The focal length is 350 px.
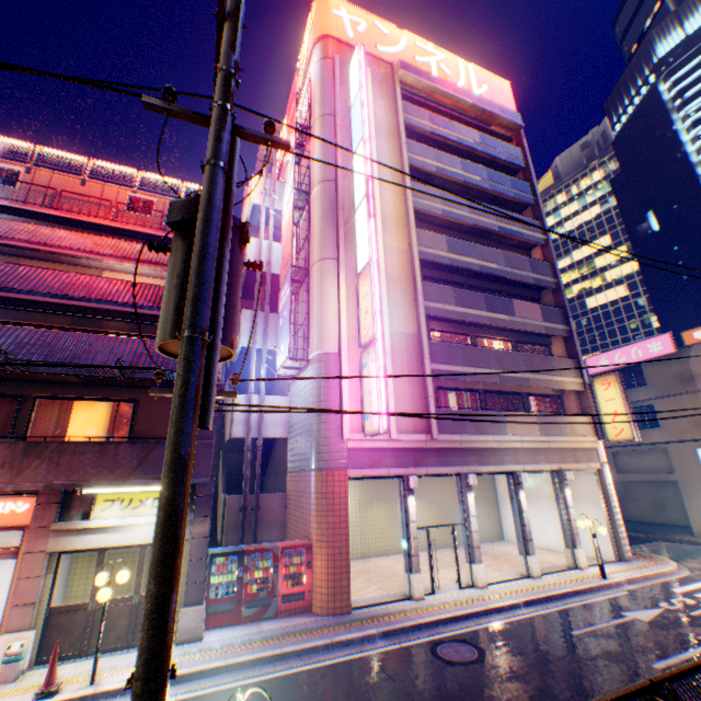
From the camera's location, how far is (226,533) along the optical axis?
15.2 metres

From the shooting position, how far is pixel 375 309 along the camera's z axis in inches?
543

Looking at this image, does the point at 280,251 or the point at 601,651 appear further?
the point at 280,251

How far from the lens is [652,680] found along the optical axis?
3.55m

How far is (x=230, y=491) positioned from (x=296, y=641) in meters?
11.5

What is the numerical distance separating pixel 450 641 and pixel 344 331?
10572 millimetres

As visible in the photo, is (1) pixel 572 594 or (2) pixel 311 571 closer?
(2) pixel 311 571

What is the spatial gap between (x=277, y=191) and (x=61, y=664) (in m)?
22.5

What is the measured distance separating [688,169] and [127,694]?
7206 cm

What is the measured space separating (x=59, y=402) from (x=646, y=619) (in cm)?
1957

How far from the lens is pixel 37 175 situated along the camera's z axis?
18.2 metres

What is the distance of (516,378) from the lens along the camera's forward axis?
17578 millimetres

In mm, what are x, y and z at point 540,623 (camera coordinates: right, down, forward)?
(5854, 8418, 10797)

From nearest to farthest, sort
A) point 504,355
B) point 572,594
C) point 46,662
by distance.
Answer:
point 46,662, point 572,594, point 504,355

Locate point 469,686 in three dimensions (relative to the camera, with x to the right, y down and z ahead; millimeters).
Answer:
(2642, 7464, 7793)

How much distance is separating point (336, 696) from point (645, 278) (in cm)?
6380

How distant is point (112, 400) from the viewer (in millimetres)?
11445

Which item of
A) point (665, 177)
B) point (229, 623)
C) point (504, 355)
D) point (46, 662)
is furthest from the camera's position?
point (665, 177)

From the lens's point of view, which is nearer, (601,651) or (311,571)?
(601,651)

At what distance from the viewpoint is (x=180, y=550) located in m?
2.40

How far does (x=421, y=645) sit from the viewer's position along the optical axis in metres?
9.67

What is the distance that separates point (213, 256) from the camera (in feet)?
10.4

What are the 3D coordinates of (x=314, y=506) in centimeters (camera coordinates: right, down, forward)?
(-129, 566, 1272)
